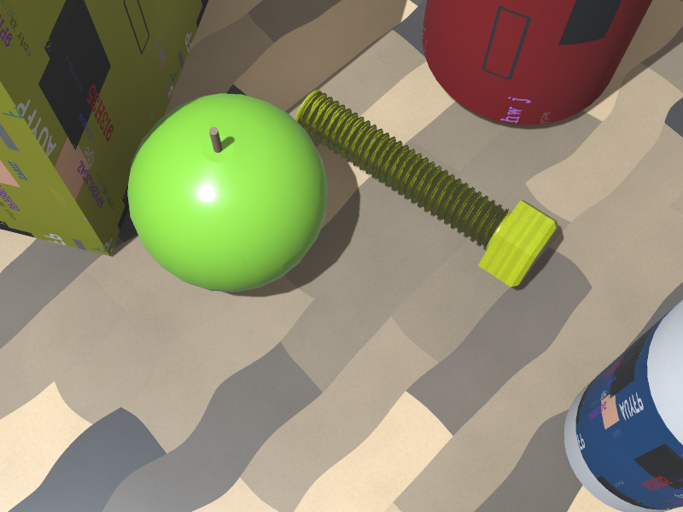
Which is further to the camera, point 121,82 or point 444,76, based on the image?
point 444,76

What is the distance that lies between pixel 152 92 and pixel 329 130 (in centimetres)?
6.1

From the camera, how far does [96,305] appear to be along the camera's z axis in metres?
0.291

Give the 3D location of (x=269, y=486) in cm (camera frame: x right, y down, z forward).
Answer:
(-2.2, 7.1, 27.0)

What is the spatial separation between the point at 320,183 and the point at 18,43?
96 mm

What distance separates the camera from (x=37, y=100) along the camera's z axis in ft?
0.717

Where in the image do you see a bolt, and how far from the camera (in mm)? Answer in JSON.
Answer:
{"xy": [433, 189], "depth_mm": 288}

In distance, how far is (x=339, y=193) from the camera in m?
0.308

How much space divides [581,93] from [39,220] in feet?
0.604

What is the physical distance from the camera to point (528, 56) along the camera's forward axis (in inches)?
10.81

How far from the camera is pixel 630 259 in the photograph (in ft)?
0.981

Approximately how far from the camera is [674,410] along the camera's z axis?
192mm

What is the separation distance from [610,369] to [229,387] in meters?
0.117

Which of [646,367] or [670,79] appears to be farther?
[670,79]

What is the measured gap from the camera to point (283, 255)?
26.0 centimetres

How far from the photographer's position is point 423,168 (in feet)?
0.959

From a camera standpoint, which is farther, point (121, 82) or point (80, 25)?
point (121, 82)

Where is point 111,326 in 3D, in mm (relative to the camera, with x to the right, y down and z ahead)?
(-75, 23, 289)
